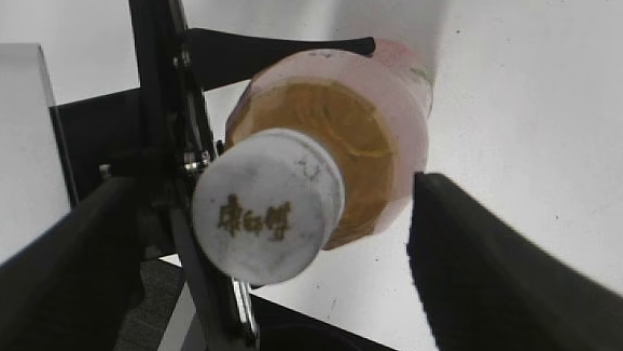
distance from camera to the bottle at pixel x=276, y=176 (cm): 11.1
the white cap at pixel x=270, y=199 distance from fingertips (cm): 1.2
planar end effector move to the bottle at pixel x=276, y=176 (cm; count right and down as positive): [0.0, -1.4]
